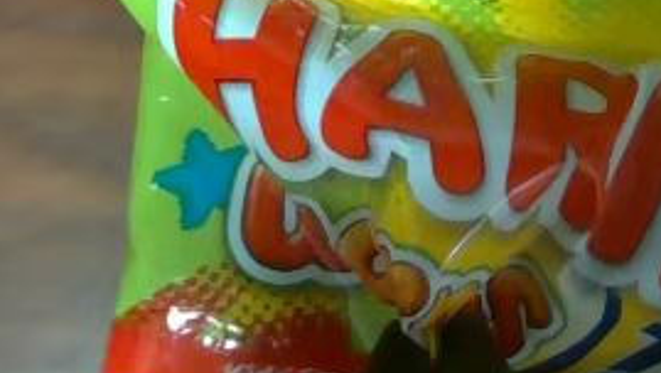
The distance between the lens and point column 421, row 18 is 3.7 inches.
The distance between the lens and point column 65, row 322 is 5.0 inches.
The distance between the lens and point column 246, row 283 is 3.9 inches.
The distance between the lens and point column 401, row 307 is 3.7 inches.
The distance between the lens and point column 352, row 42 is 3.7 inches.
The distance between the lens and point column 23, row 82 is 5.0 inches.
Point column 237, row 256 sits 3.9 inches from the camera.
